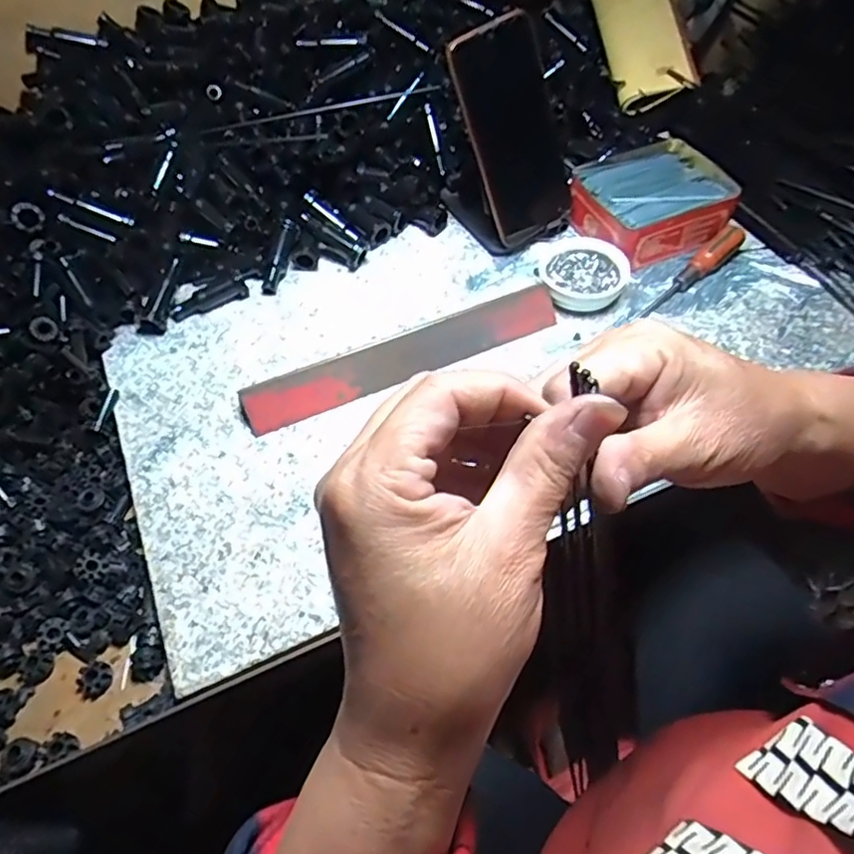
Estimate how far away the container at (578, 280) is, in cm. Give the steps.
Endpoints: (537, 275), (631, 275)
Real size ≈ 7.9 cm
Size in the image = 631 - 537 = 94 px
Focal length ≈ 630 px
Depth = focal length * real size / size in the image = 630 * 7.9 / 94 = 52.9 cm
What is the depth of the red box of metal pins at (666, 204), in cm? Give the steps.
Endpoints: (576, 231), (732, 179)
Real size ≈ 14.8 cm
Size in the image = sqrt((732 - 576)^2 + (231 - 179)^2) = 164 px
Depth = focal length * real size / size in the image = 630 * 14.8 / 164 = 56.9 cm
